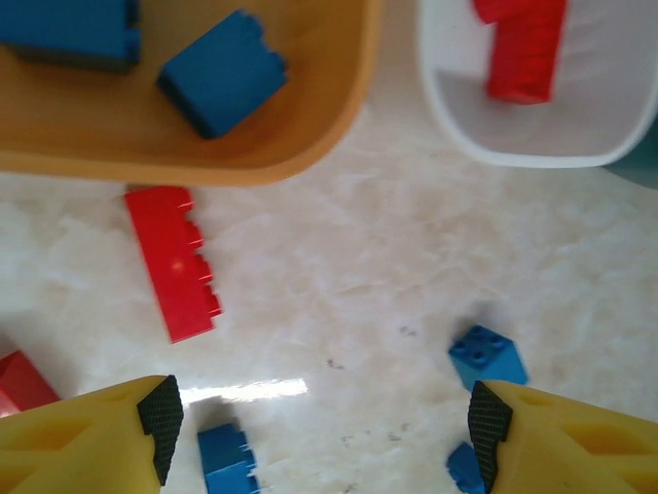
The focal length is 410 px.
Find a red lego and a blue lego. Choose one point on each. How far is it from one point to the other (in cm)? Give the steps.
Red lego: at (170, 239), depth ≈ 16.0 cm
Blue lego: at (227, 72), depth ≈ 15.3 cm
Gap across the image ≈ 6.8 cm
Depth gap = 16.0 - 15.3 = 0.7 cm
Total distance = √(gap across the image² + depth gap²) = √(6.8² + 0.7²) = 6.8 cm
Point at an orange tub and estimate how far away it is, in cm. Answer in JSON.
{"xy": [74, 122], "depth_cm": 16.0}
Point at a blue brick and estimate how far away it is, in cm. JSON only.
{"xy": [83, 33], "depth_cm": 13.2}
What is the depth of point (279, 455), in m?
0.237
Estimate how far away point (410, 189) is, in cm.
24.0
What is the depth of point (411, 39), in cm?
15.6
